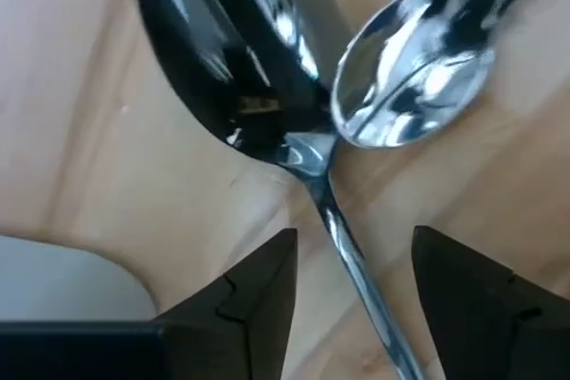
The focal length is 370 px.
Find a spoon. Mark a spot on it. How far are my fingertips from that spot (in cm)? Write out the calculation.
Where the fingertips would meet: pixel (357, 242), depth: about 11.0 cm
Spoon: pixel (417, 60), depth: about 7.7 cm
Ahead = object depth - fingertip depth = 7.7 - 11.0 = -3.3 cm
Right of the fingertips: about 0.9 cm
Down from the fingertips: about -4.3 cm
Distance = sqrt(ahead^2 + right^2 + down^2) = sqrt((-3.3)^2 + 0.9^2 + (-4.3)^2) = 5.5 cm
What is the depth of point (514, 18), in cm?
8.1
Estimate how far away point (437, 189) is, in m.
0.102
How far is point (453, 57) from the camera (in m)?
0.077
